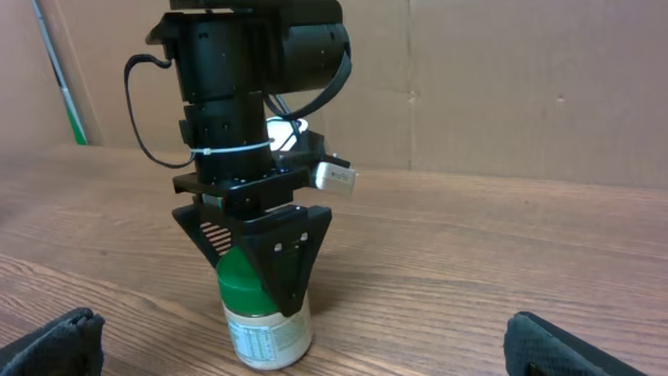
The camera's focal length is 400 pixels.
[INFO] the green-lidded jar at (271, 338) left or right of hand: left
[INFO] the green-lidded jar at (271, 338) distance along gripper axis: 152mm
